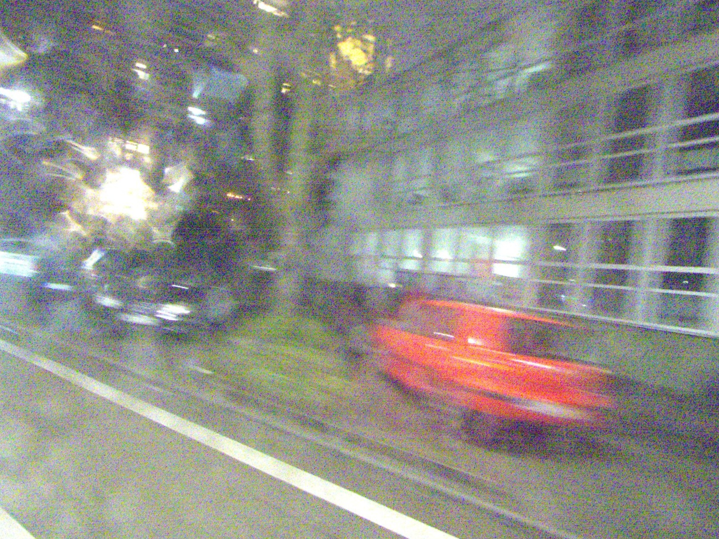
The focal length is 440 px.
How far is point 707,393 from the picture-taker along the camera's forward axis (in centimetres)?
969

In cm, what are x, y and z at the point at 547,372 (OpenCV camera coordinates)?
(194, 102, 453)

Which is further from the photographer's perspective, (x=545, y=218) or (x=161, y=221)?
(x=161, y=221)

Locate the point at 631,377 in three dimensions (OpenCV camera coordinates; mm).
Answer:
(6579, 2510, 10575)

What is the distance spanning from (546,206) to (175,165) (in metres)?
43.8

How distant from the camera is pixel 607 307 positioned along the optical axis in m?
12.7

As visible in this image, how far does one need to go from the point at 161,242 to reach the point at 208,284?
33.0ft

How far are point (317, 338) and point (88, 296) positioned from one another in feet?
17.4

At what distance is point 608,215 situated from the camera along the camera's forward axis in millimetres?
12888

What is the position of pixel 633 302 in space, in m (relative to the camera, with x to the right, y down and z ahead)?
(7.46, 0.87, 11.95)

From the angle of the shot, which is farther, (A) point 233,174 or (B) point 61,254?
(A) point 233,174

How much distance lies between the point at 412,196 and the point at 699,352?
15905 mm

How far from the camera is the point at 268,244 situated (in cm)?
1495

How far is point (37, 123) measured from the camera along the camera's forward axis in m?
16.5

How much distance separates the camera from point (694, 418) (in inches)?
302

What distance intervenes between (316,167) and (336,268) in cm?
1716

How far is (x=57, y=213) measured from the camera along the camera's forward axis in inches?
908

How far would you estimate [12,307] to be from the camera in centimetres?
952

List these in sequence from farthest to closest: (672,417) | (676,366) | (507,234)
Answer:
(507,234) → (676,366) → (672,417)

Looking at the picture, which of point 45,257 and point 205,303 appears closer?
point 205,303

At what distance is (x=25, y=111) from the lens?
1547cm

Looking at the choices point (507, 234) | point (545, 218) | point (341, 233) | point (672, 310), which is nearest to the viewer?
point (672, 310)

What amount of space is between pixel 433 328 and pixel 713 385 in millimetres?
8348
